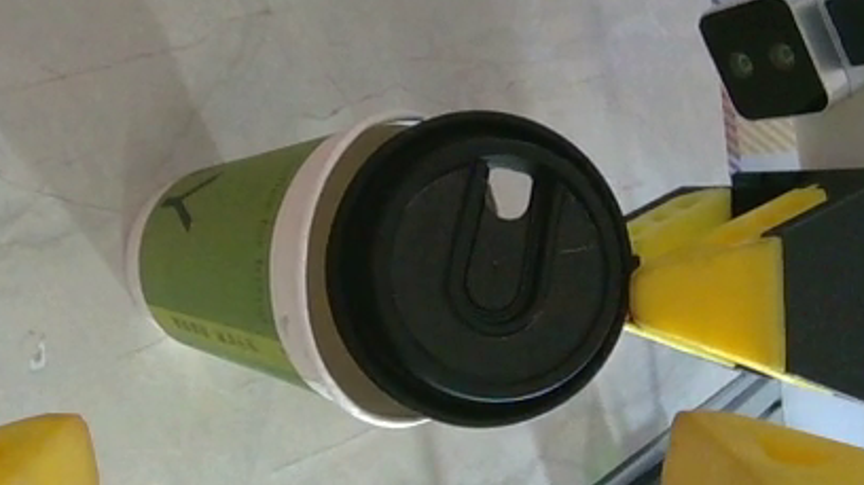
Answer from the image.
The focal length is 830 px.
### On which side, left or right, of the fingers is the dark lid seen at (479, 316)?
Going by the photo, right.

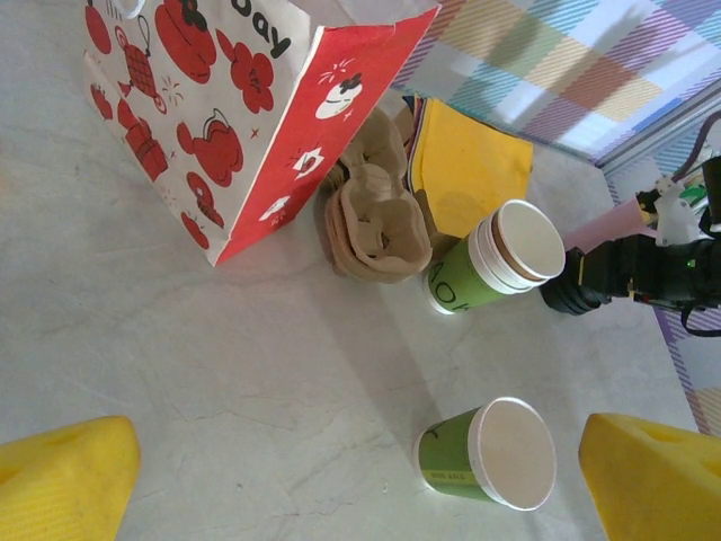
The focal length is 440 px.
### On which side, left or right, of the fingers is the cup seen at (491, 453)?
Going by the photo, right.

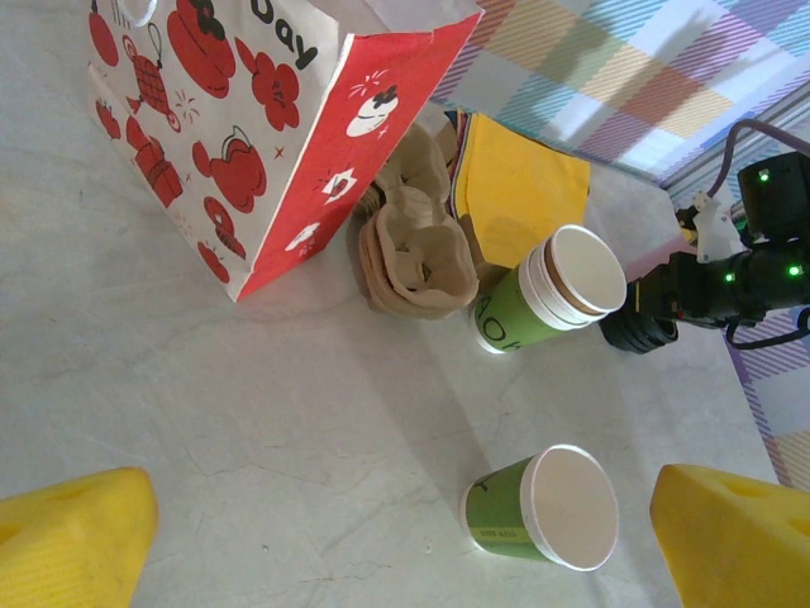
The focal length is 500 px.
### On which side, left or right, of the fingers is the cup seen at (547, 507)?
Going by the photo, right.

